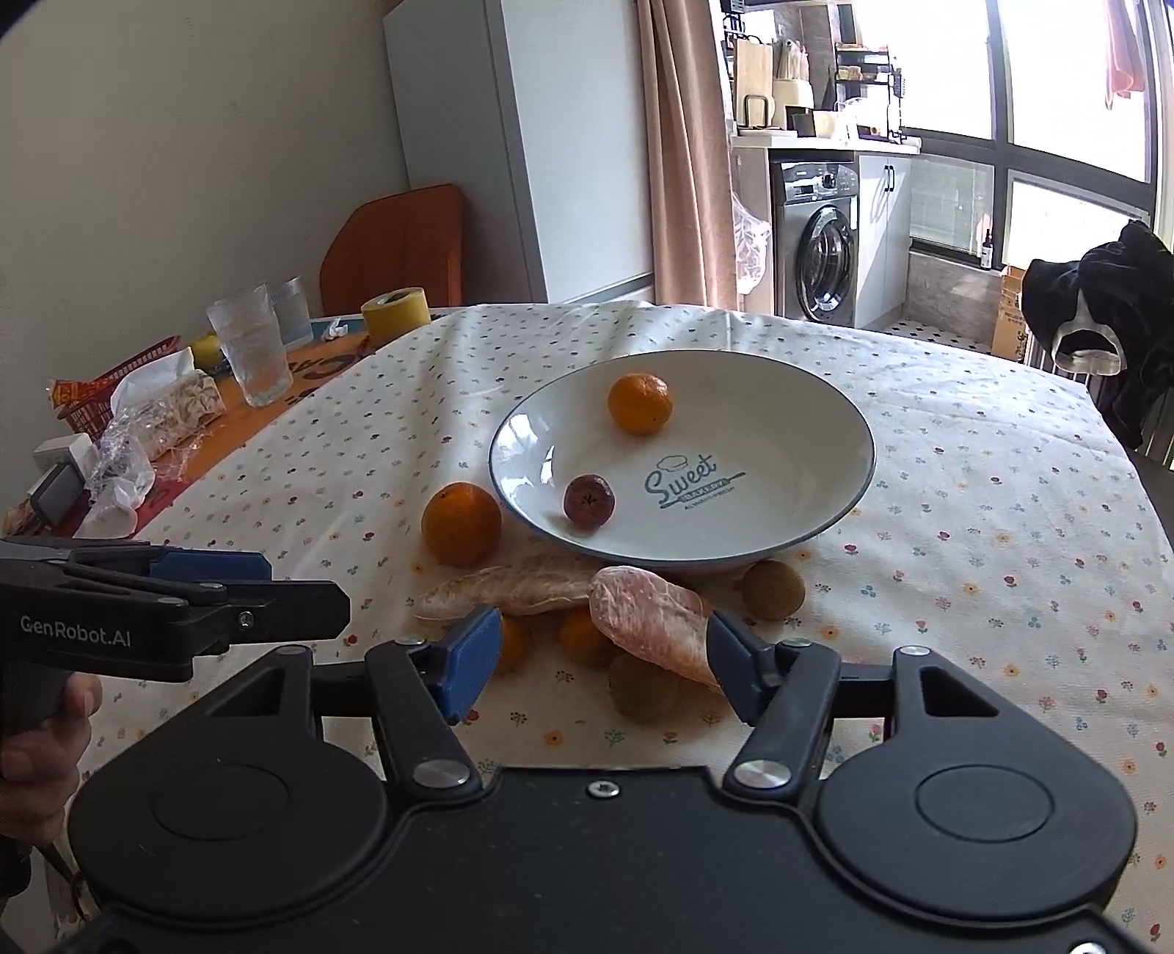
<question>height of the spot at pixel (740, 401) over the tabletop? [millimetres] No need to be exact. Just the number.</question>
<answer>19</answer>
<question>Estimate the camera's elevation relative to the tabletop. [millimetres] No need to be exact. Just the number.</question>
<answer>191</answer>
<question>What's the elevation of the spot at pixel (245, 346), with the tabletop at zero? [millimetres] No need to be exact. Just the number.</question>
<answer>69</answer>
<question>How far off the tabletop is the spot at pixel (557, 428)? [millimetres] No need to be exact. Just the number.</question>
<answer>20</answer>
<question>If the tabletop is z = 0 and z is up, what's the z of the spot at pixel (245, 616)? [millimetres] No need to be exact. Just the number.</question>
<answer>97</answer>
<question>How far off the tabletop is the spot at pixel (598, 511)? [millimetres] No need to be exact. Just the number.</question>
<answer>18</answer>
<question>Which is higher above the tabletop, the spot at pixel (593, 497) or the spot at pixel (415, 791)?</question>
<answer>spot at pixel (415, 791)</answer>
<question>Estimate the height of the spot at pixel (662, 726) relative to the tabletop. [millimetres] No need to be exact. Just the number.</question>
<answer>0</answer>
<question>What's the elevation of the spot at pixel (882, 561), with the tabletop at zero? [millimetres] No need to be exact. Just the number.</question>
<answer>0</answer>
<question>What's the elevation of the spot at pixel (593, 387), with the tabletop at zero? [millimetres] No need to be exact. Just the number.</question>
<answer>29</answer>
